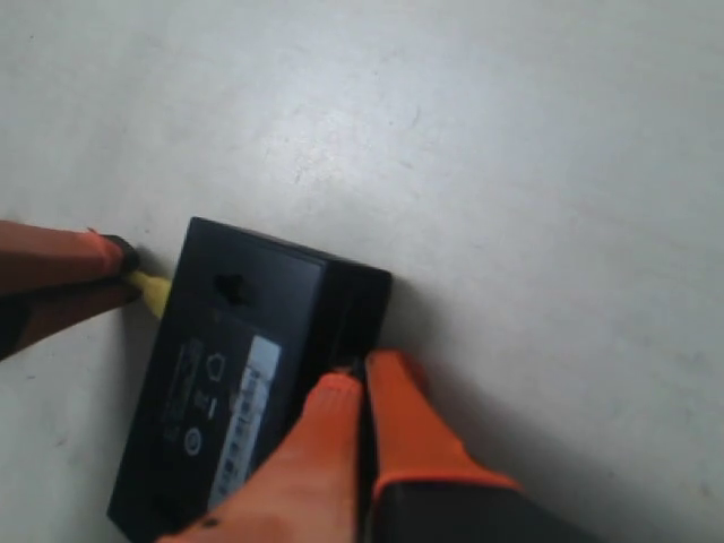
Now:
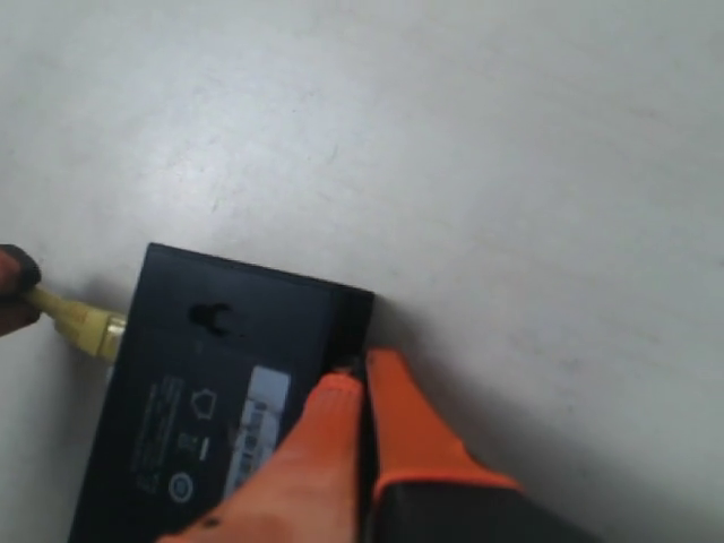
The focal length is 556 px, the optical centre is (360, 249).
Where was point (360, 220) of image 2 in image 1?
[442, 188]
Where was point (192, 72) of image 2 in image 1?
[281, 41]
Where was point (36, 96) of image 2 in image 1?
[146, 75]
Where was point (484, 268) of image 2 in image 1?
[582, 242]
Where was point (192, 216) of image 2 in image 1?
[277, 187]
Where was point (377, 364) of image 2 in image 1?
on the gripper
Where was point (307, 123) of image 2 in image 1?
[390, 86]
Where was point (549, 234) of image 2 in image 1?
[664, 202]
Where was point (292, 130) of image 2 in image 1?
[374, 94]
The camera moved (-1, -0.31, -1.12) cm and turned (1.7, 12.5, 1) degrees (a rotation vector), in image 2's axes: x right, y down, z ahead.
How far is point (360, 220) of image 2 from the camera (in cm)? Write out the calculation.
Same point in image 1: (442, 188)
Lens distortion: small
With the camera's turn undone = (442, 188) rotated by (-1.7, -12.5, -1) degrees = (319, 205)
Disparity in x = 319 − 360 = -41 px
Pixels from centre = 319 − 360 = -41 px
Depth = (focal length × move right − pixels from centre × move ahead) / disparity = (556 × (-1) − (-41) × (-1.12)) / (-41) = (-556 − 45.92) / (-41) = -601.92 / (-41) = 14.7 cm
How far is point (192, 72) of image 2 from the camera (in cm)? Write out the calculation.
Same point in image 1: (281, 41)
Lens distortion: small
With the camera's turn undone = (281, 41) rotated by (-1.7, -12.5, -1) degrees = (149, 51)
Disparity in x = 149 − 192 = -43 px
Pixels from centre = 149 − 360 = -211 px
Depth = (focal length × move right − pixels from centre × move ahead) / disparity = (556 × (-1) − (-211) × (-1.12)) / (-43) = (-556 − 236.32) / (-43) = -792.32 / (-43) = 18.4 cm
